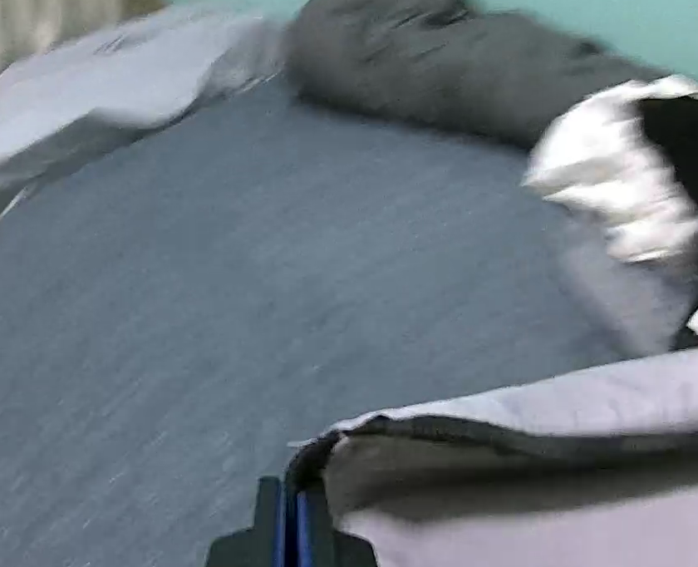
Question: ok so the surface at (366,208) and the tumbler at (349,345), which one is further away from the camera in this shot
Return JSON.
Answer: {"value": null}

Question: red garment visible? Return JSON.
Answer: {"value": false}

Question: How far is the blue bed at (140,292) from me, looking through this camera? [cm] Roughly is fine. Return JSON.
Answer: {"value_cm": 57}

Question: In terms of distance from the camera, by what margin does the surface at (340,47) exceed the surface at (574,205)? [cm] Roughly is fine. Return JSON.
Answer: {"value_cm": 22}

